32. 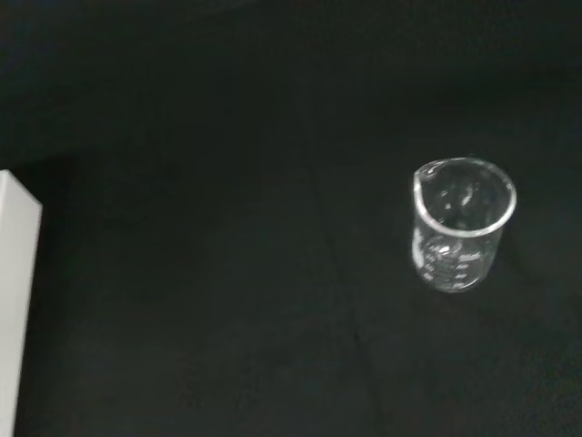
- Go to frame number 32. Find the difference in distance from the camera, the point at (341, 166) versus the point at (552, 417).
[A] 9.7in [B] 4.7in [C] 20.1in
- B
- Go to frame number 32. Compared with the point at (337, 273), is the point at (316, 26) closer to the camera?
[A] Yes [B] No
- B
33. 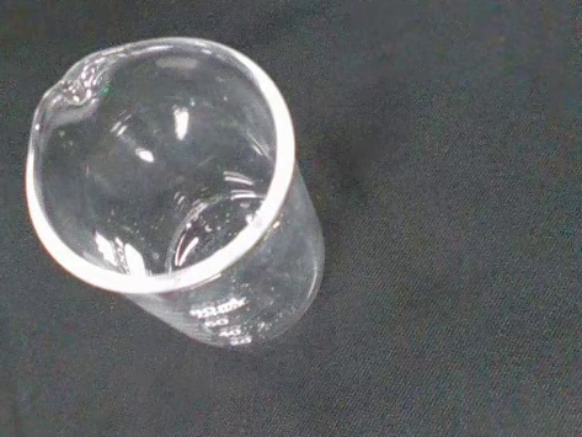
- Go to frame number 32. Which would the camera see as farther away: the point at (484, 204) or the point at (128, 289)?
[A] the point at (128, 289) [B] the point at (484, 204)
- A
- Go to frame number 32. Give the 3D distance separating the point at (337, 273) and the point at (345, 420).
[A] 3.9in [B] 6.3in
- A
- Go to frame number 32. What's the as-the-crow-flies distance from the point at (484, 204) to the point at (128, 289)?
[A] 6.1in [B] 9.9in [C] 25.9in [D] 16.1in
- B
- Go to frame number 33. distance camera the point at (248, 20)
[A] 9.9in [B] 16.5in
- A
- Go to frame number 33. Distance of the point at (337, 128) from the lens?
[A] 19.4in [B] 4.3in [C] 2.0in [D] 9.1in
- D
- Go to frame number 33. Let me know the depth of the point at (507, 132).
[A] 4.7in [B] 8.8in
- B
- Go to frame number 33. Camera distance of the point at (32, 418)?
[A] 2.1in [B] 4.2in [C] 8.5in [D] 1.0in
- C
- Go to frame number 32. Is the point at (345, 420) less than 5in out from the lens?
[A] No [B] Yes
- A
